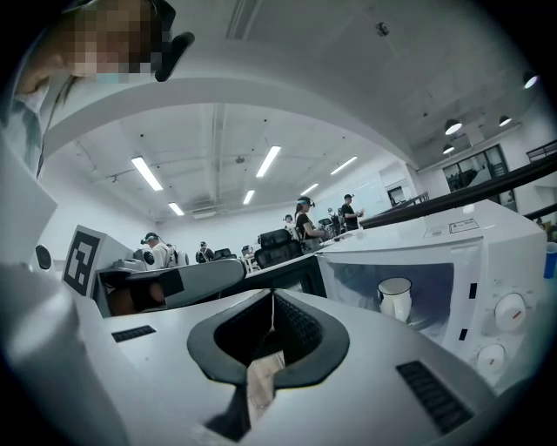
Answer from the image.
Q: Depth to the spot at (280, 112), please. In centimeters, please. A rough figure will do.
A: 241 cm
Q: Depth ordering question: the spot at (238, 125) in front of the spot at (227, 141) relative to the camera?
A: Yes
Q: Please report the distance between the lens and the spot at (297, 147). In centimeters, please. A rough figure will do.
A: 382 cm
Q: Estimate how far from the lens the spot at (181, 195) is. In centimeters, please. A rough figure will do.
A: 417 cm
